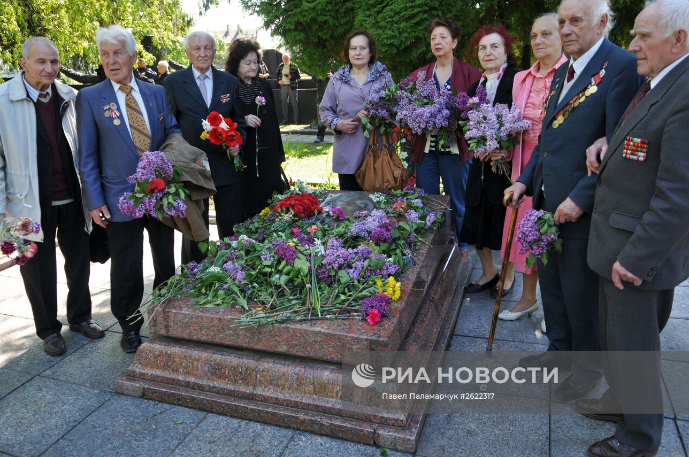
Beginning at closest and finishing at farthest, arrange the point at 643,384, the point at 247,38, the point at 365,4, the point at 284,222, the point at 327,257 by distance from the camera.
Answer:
1. the point at 643,384
2. the point at 327,257
3. the point at 284,222
4. the point at 247,38
5. the point at 365,4

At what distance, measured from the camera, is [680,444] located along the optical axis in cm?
256

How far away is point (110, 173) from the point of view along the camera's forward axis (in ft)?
11.3

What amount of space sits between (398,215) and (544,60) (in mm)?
1457

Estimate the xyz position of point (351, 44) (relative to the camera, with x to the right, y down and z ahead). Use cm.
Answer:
(6, -158, 456)

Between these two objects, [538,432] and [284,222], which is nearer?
[538,432]

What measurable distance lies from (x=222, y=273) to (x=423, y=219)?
1562 mm

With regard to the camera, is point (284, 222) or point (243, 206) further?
point (243, 206)

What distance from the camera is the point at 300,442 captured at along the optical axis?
2.67 meters

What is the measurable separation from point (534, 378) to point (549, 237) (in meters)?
0.95

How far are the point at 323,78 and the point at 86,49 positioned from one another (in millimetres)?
4617

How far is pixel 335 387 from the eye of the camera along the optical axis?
107 inches

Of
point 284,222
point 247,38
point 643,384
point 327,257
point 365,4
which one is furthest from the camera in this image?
point 365,4

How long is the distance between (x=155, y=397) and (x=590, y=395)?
2438 mm

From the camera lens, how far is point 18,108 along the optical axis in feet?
10.7

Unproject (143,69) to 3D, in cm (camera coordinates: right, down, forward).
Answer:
(-408, -322, 1076)

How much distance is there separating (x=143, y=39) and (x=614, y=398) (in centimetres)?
1381

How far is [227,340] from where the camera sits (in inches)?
116

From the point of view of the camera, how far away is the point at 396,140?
4.60 metres

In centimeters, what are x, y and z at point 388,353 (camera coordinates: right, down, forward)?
(22, 62, 266)

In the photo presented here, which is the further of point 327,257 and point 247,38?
point 247,38

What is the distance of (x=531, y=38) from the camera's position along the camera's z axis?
340 cm

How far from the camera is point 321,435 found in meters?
2.72
